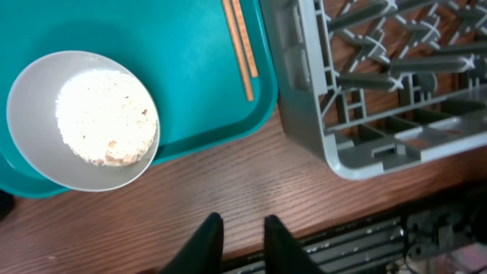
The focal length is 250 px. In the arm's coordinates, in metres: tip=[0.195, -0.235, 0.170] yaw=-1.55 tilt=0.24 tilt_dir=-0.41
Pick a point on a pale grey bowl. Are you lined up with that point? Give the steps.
Pale grey bowl: at (42, 77)
Spot straight below the gripper: (227, 132)
Gap right in the picture ≈ -0.153 m
Gap up in the picture ≈ 0.054 m
Picture right, in the arm's axes = (cos(yaw), sin(yaw)) = (cos(-1.55), sin(-1.55)) = (0.021, -1.000)
Picture up, in the arm's axes = (-sin(yaw), cos(yaw)) = (1.000, 0.021)
Move = gap right * picture right + gap up * picture up = -0.153 * (0.021, -1.000) + 0.054 * (1.000, 0.021) = (0.051, 0.154) m
Target = tip + move = (0.195, -0.235) + (0.051, 0.154) = (0.246, -0.081) m
Length of the move = sqrt(0.051^2 + 0.154^2) = 0.162 m
Lined up (within 0.02 m)? 0.162 >= 0.02, so no
